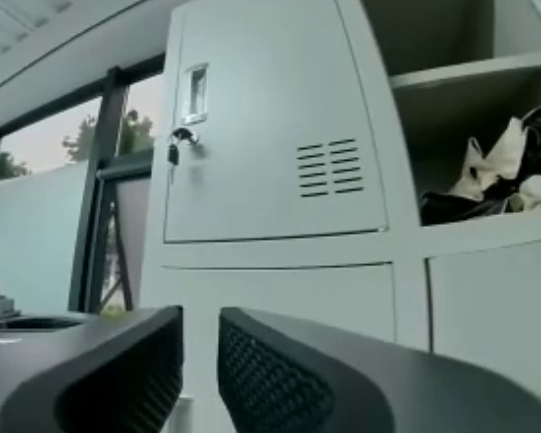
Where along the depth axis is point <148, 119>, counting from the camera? Roughly 1470 millimetres.
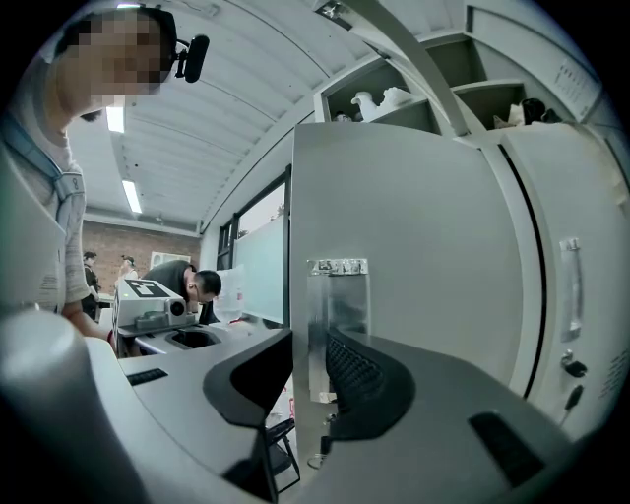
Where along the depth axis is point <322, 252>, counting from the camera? Roughly 114 millimetres.
